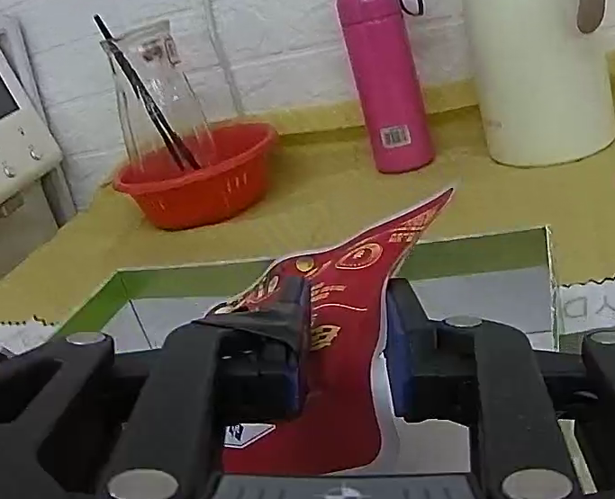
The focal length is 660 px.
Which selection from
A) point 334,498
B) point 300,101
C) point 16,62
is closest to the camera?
point 334,498

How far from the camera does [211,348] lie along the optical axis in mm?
95

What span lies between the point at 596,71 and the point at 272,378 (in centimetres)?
55.8

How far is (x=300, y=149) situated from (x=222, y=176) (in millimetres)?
150

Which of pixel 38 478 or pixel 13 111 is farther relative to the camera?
pixel 13 111

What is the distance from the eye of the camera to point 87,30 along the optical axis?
0.80 meters

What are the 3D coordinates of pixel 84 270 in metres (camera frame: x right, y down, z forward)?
(-0.226, 0.026, 0.658)

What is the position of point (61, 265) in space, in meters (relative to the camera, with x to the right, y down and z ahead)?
(-0.261, 0.024, 0.686)

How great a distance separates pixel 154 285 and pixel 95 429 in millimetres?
359

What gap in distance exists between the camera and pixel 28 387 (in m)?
0.08

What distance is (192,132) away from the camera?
699 millimetres

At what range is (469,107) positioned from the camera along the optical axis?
69.8cm

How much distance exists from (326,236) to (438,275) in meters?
0.23

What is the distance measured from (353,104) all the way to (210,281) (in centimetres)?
38.6

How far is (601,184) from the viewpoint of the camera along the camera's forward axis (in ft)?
1.70

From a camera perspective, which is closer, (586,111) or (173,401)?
(173,401)

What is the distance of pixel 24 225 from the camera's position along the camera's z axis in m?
0.87

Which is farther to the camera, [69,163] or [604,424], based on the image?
[69,163]

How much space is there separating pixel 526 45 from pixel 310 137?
293mm

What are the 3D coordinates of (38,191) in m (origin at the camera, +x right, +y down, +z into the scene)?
(-0.385, -0.072, 0.907)

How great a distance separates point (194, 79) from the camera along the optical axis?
2.596 feet

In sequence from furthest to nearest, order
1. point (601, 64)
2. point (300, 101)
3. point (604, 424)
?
point (300, 101)
point (601, 64)
point (604, 424)

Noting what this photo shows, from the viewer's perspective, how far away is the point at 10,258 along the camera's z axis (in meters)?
0.85
